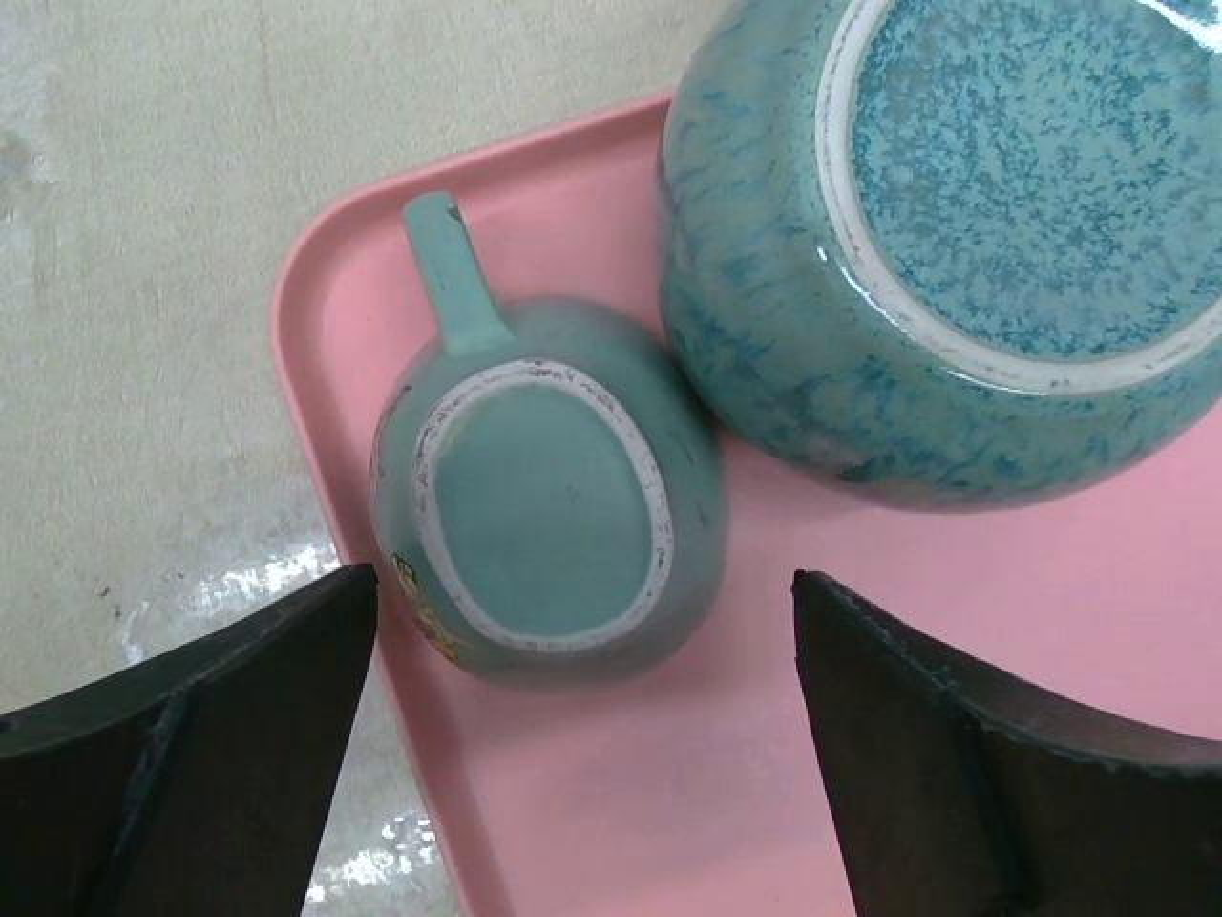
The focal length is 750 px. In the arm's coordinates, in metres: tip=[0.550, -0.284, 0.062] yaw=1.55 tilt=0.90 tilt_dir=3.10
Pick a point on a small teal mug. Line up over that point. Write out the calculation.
Small teal mug: pixel (548, 488)
Going straight down, the gripper lands at: (582, 587)
Error right in the picture ~ -0.005 m
Error up in the picture ~ 0.019 m
Picture right, in the arm's axes = (cos(yaw), sin(yaw)) = (cos(1.55), sin(1.55)) = (0.021, 1.000)
Picture up, in the arm's axes = (-sin(yaw), cos(yaw)) = (-1.000, 0.021)
Move = error right * picture right + error up * picture up = -0.005 * (0.021, 1.000) + 0.019 * (-1.000, 0.021) = (-0.019, -0.005) m
New position = tip + move = (0.550, -0.284) + (-0.019, -0.005) = (0.531, -0.289) m
Length of the move = sqrt((-0.019)**2 + (-0.005)**2) = 0.01965 m
Lined up to begin with (within 0.02 m)? 0.01965 < 0.02, so yes
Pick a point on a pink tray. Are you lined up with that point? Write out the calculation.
Pink tray: pixel (655, 797)
Going straight down, the gripper lands at: (582, 587)
Error right in the picture ~ 0.017 m
Error up in the picture ~ -0.057 m
Picture right, in the arm's axes = (cos(yaw), sin(yaw)) = (cos(1.55), sin(1.55)) = (0.021, 1.000)
Picture up, in the arm's axes = (-sin(yaw), cos(yaw)) = (-1.000, 0.021)
Move = error right * picture right + error up * picture up = 0.017 * (0.021, 1.000) + (-0.057) * (-1.000, 0.021) = (0.057, 0.016) m
New position = tip + move = (0.550, -0.284) + (0.057, 0.016) = (0.607, -0.268) m
Length of the move = sqrt(0.057**2 + 0.016**2) = 0.059 m
Lined up (within 0.02 m)? 0.059 >= 0.02, so no
